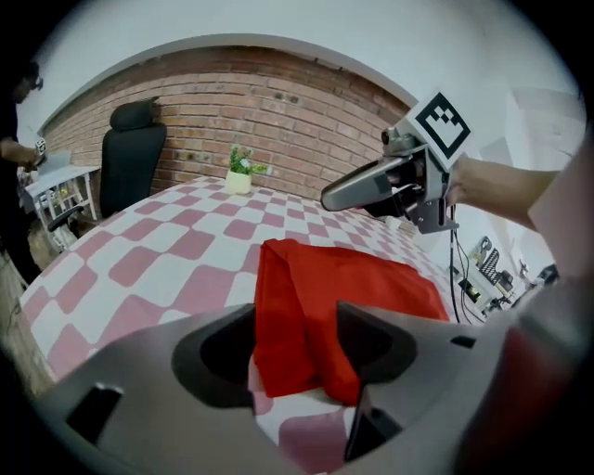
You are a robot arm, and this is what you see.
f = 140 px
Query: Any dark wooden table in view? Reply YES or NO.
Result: NO
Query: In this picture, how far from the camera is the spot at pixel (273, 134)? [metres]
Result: 0.554 m
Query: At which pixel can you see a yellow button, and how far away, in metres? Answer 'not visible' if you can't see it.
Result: not visible
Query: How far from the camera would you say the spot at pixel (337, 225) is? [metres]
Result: 0.501 m
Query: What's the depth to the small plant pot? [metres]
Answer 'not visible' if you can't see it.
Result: 0.472 m
